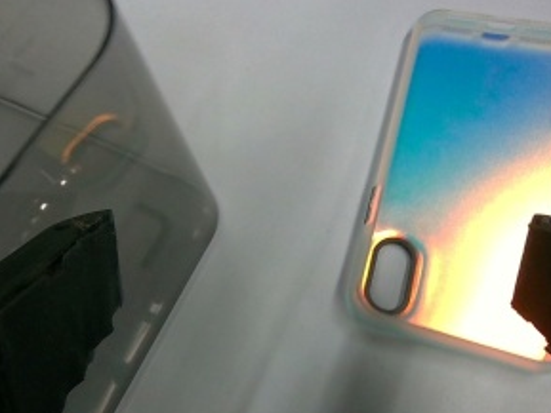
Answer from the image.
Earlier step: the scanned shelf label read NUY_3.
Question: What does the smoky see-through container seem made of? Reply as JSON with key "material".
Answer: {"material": "plastic"}

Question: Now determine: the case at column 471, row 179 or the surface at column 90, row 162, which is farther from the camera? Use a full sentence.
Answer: Comparing how far the case at column 471, row 179 and the surface at column 90, row 162 are from the camera, the farther is the case at column 471, row 179.

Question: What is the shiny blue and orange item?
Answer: It is a phone case.

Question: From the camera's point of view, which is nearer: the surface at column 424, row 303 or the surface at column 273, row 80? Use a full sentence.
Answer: The nearer to the camera, of the surface at column 424, row 303 and the surface at column 273, row 80, is the surface at column 424, row 303.

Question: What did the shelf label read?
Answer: The shelf label read NUY_3.

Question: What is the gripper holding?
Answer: Nothing

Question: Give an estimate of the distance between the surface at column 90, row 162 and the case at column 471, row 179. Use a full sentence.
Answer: Taking depth into account, the surface at column 90, row 162 and the case at column 471, row 179 are 139 mm apart.

